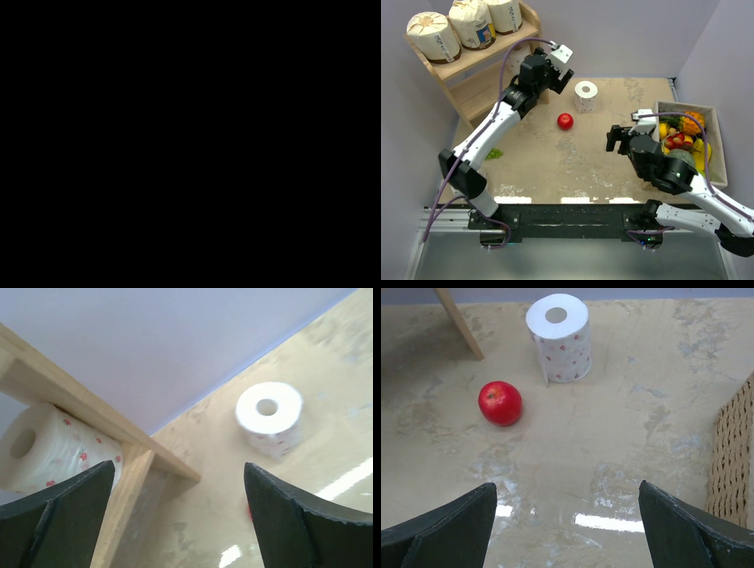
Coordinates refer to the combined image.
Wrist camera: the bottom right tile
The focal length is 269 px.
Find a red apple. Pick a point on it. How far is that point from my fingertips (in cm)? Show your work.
Where the fingertips would meet: at (566, 488), depth ≈ 14.9 cm
Red apple: at (500, 403), depth ≈ 45.5 cm
Ahead = object depth − fingertip depth = 45.5 − 14.9 = 30.6 cm
Right of the fingertips ≈ -11.5 cm
Down from the fingertips ≈ -10.8 cm
Distance = √(ahead² + right² + down²) = √(30.6² + (-11.5)² + (-10.8)²) = 34.4 cm
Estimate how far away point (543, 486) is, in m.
0.457
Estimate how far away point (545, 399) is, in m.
0.526
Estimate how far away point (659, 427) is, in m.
0.475
